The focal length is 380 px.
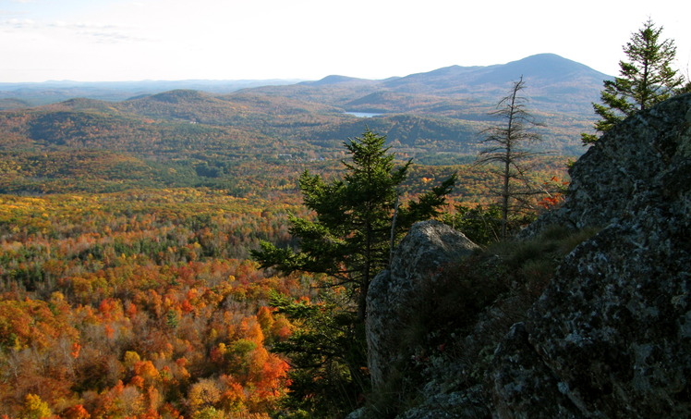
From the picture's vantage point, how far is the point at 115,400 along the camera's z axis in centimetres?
4056

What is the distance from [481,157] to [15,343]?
211 feet

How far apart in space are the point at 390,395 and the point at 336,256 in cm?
576

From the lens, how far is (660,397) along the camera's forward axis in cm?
260

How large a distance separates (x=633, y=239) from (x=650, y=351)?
0.94 m

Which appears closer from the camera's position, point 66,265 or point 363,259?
point 363,259

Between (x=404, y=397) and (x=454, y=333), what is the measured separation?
3.47 ft

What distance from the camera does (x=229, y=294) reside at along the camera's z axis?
6438 centimetres

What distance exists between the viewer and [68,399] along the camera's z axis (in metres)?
42.7

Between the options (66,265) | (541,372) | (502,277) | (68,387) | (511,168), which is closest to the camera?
(541,372)

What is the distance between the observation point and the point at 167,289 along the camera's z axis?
69875 mm

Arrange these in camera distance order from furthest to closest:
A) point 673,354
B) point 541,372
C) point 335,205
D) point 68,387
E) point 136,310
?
point 136,310 > point 68,387 > point 335,205 > point 541,372 > point 673,354

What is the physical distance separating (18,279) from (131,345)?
39576 millimetres

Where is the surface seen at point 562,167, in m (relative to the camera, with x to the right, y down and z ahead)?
(43.78, -8.40, 76.31)

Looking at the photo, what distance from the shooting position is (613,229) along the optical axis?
3.36 meters

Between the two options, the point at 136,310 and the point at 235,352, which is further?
the point at 136,310

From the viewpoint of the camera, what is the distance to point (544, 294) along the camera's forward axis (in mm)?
3576

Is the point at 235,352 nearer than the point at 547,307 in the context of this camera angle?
No

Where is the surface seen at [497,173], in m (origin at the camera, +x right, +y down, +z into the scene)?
(4.94, -1.17, 12.27)

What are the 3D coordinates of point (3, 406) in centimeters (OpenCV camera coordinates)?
(-3513, 2019, 3875)

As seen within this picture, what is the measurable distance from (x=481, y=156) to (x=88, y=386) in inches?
2136

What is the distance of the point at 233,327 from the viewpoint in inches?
2111

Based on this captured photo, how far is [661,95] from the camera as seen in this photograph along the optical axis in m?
12.2
